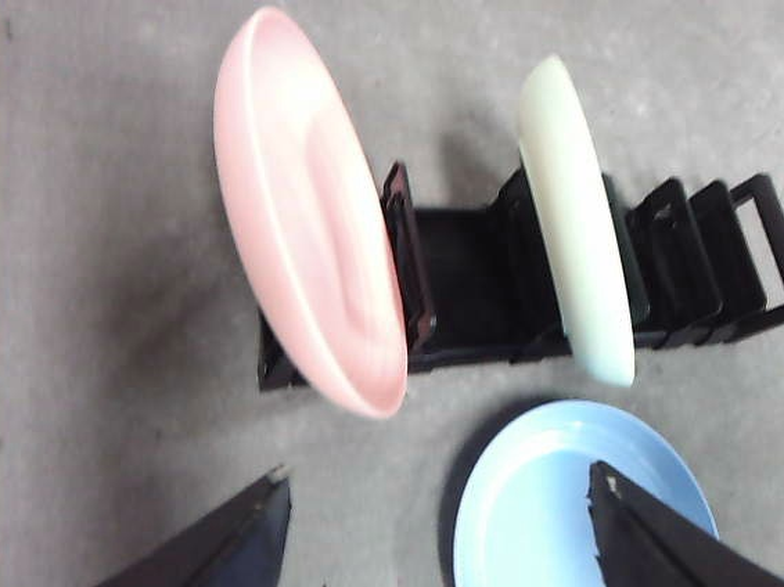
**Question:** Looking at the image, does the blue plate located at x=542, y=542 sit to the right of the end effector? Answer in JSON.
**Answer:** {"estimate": true}

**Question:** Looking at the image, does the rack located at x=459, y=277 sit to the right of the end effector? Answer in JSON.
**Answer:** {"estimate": true}

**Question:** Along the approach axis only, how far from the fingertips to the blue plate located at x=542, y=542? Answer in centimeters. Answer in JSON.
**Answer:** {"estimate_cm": 22.3}

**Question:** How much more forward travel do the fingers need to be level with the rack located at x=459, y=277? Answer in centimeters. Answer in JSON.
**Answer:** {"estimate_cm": 32.0}

